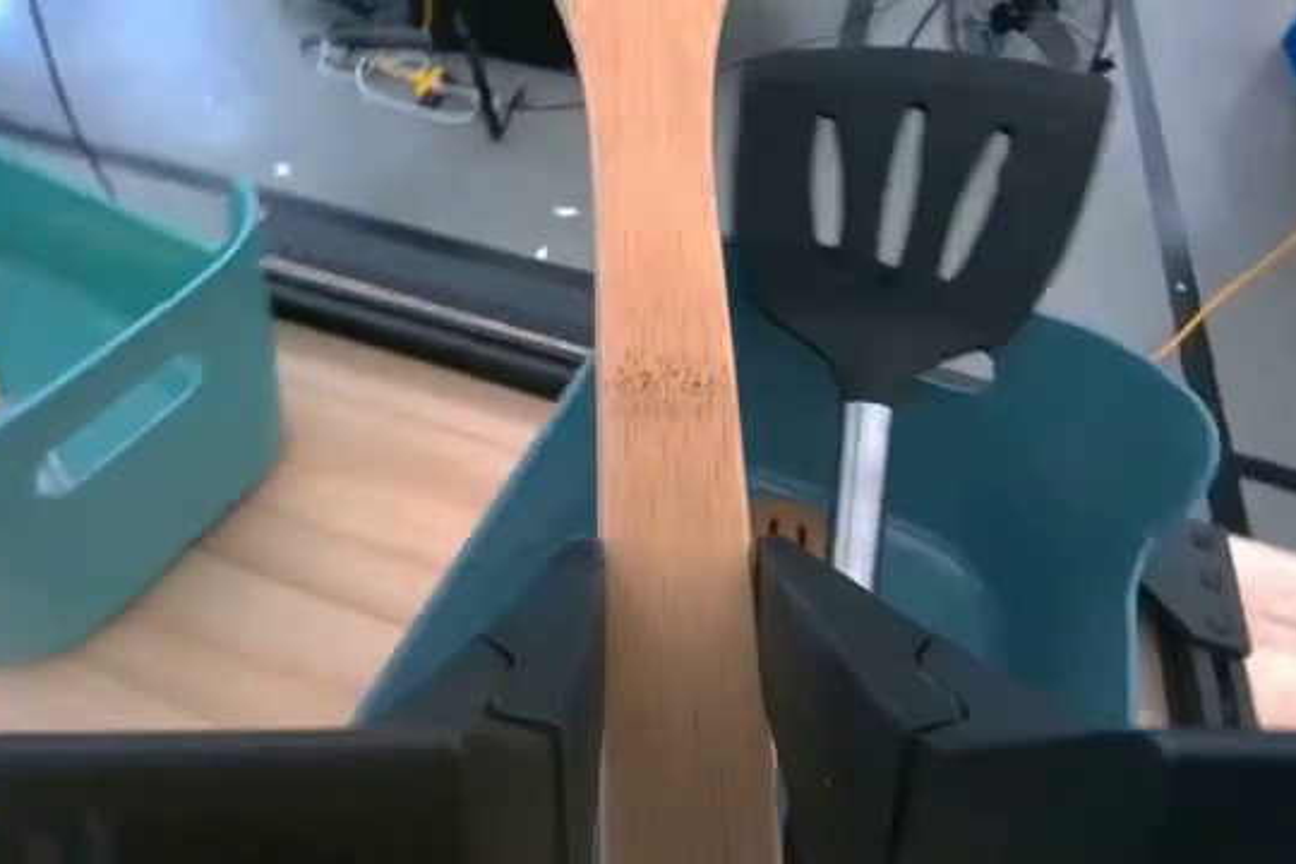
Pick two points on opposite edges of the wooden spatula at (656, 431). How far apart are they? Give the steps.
Actual size ≈ 1.9 cm
Edge pixels: (599, 434), (738, 429)
Size in the image = √((738 − 599)² + (434 − 429)²) = 139 px
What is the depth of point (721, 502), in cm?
10.2
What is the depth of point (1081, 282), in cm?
192.3
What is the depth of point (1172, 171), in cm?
230.9
